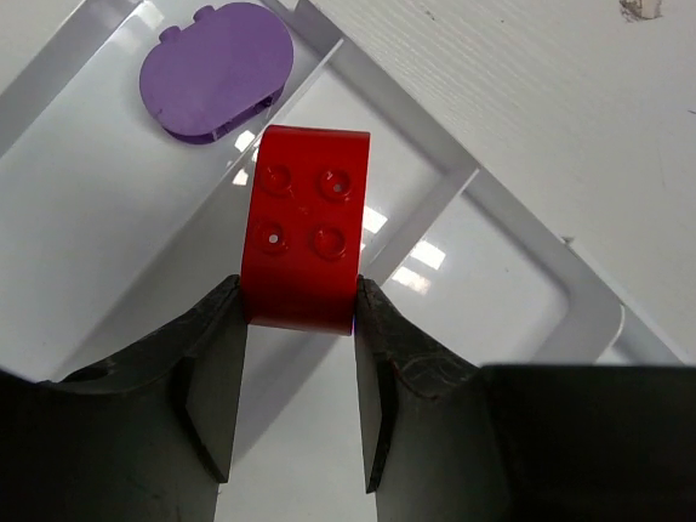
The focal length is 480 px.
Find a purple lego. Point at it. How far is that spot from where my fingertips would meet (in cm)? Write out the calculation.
Where the fingertips would meet: pixel (301, 289), depth ≈ 14.9 cm
Purple lego: pixel (212, 73), depth ≈ 18.5 cm
Forward = object depth − fingertip depth = 18.5 − 14.9 = 3.6 cm
Right of the fingertips ≈ -3.6 cm
Down from the fingertips ≈ -8.0 cm
Straight-line distance = √(forward² + right² + down²) = √(3.6² + (-3.6)² + (-8.0)²) = 9.5 cm
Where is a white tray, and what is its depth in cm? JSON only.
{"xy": [89, 227], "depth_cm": 21.0}
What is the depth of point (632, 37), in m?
0.255
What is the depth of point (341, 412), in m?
0.236
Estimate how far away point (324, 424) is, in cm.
23.5
